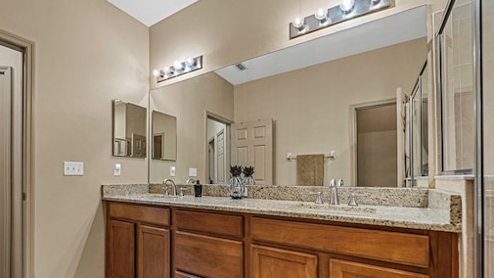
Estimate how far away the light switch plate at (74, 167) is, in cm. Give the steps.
Opposite edges: (63, 168), (83, 168)
Physical span ≈ 17.3 cm
Span in pixels = 83 - 63 = 20 px
Focal length ≈ 280 px
Depth = focal length * physical span / span in pixels = 280 * 17.3 / 20 = 242.2 cm
